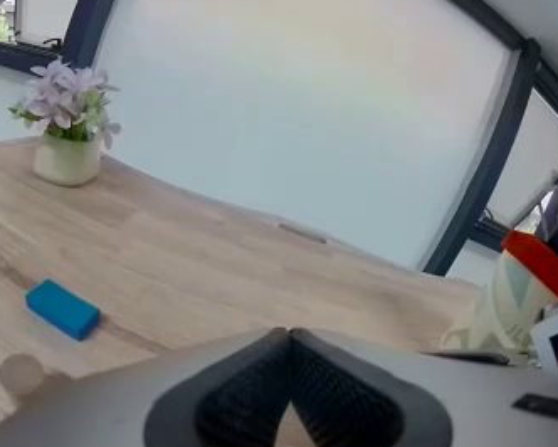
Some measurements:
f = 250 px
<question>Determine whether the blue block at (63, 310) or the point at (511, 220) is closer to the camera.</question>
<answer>the blue block at (63, 310)</answer>
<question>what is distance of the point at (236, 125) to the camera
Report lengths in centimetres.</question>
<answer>about 82.2 cm</answer>
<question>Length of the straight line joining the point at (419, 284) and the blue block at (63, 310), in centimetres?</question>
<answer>about 64.4 cm</answer>
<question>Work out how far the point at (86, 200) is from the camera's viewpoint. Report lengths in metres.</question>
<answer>about 0.335 m</answer>
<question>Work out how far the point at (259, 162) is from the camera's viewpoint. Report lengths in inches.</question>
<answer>about 34.4 in</answer>
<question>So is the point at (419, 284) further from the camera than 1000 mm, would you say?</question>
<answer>no</answer>
